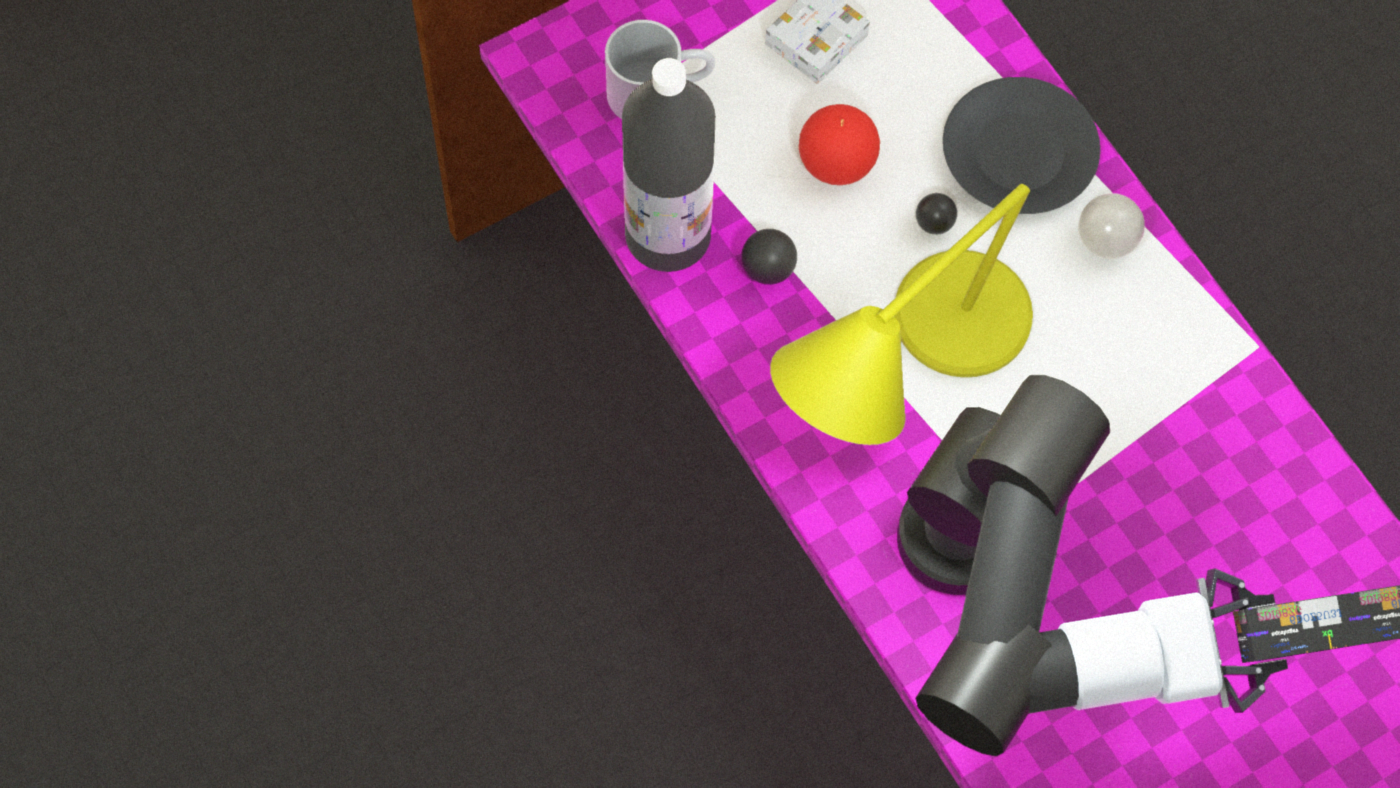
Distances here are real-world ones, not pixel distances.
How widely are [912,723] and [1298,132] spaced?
0.996 meters

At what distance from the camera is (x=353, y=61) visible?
3384mm

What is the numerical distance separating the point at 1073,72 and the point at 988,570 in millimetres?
1445

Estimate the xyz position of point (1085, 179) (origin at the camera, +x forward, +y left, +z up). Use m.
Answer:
(2.553, -0.396, 0.220)

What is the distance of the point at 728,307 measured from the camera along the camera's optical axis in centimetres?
250.6

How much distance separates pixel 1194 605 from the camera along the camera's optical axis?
212.3 cm

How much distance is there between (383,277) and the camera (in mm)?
3250

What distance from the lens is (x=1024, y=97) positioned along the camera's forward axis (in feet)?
8.526

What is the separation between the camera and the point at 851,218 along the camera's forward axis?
8.365 feet

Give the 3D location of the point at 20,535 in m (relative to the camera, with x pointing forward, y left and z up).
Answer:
(3.095, 0.846, -0.176)

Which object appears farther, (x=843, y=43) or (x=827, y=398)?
(x=843, y=43)

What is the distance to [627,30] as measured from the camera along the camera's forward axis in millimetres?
2555

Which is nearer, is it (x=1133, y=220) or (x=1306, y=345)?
(x=1133, y=220)

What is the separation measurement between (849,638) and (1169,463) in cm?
71.1

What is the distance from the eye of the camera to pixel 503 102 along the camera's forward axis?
9.961 feet

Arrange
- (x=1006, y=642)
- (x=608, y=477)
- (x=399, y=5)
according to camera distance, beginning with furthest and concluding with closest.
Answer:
(x=399, y=5) → (x=608, y=477) → (x=1006, y=642)

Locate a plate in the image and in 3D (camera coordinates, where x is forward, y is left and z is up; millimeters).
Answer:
(1021, 143), at (2584, -334, 260)

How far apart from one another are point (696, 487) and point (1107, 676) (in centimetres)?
110.3
